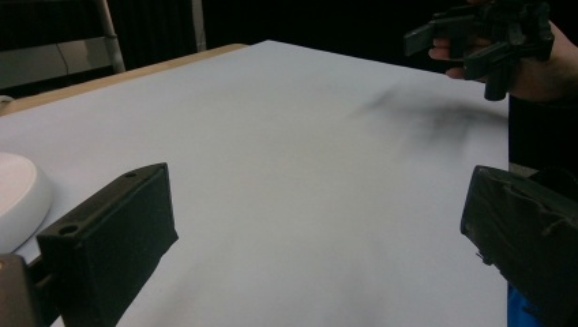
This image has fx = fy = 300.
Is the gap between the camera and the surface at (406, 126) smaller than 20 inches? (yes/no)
yes

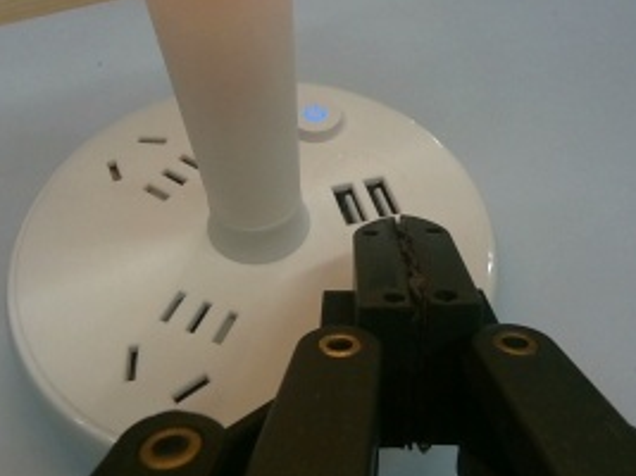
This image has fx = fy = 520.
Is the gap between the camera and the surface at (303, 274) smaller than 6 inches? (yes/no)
yes

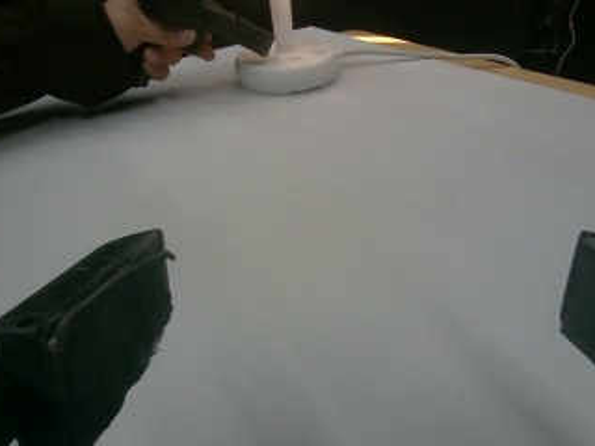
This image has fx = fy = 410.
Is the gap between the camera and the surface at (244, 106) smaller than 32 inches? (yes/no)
yes

